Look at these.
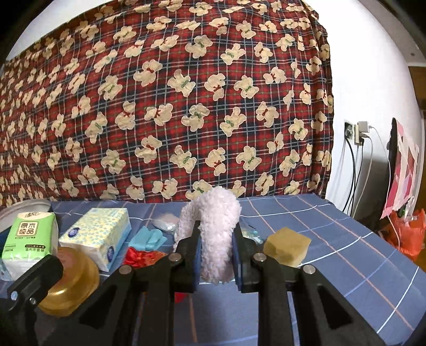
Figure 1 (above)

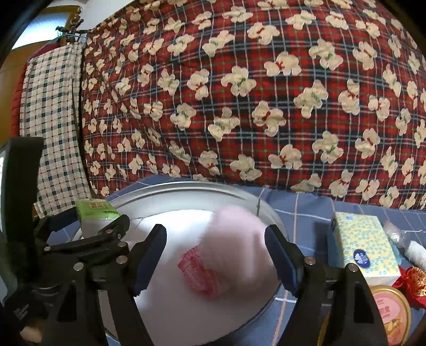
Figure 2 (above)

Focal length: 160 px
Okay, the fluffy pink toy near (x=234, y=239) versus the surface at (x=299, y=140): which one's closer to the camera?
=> the fluffy pink toy near (x=234, y=239)
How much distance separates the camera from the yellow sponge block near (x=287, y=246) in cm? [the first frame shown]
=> approximately 20.9 centimetres
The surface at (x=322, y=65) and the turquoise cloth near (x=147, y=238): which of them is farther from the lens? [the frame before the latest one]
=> the surface at (x=322, y=65)
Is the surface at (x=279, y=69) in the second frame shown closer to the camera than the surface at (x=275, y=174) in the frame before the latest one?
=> yes
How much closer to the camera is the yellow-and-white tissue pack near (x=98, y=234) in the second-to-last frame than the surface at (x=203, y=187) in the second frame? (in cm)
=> 10.6 centimetres
